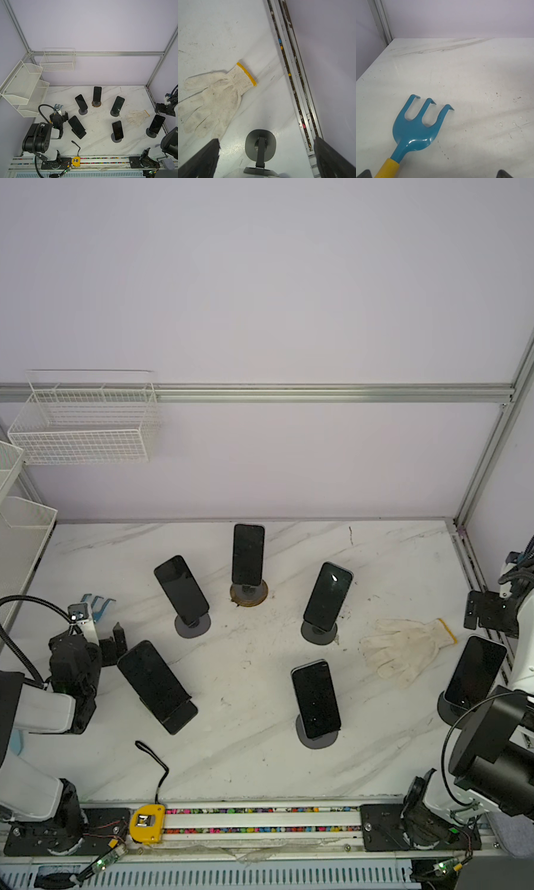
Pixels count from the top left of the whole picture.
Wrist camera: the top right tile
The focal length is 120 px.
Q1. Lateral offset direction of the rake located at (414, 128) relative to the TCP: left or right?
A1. Left.

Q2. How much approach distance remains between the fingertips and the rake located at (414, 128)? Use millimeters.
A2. 72 millimeters.

